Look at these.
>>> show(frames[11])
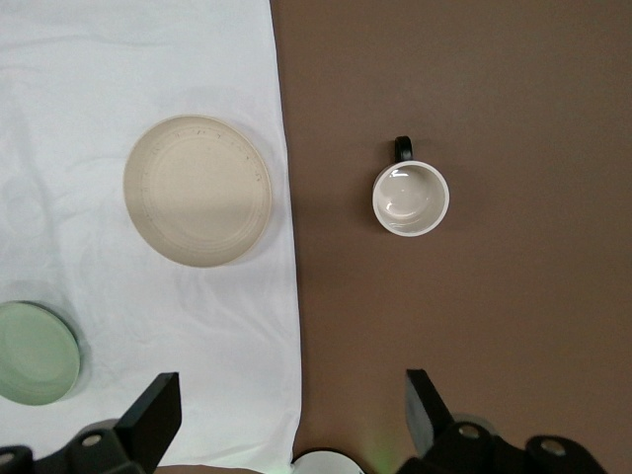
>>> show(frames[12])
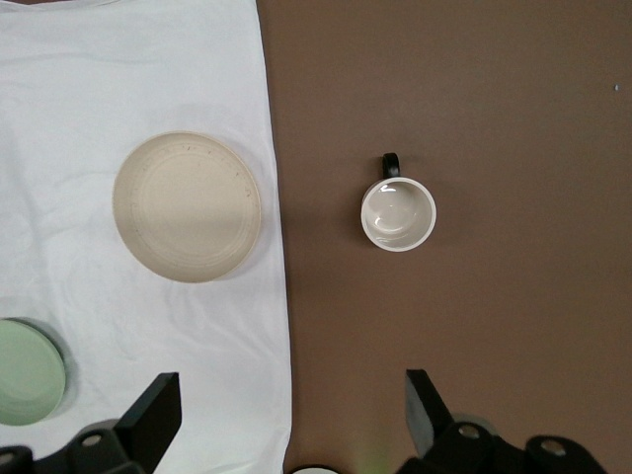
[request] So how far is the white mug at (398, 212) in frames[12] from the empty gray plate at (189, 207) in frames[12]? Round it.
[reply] A string stretched from the white mug at (398, 212) in frames[12] to the empty gray plate at (189, 207) in frames[12] would measure 31 centimetres.
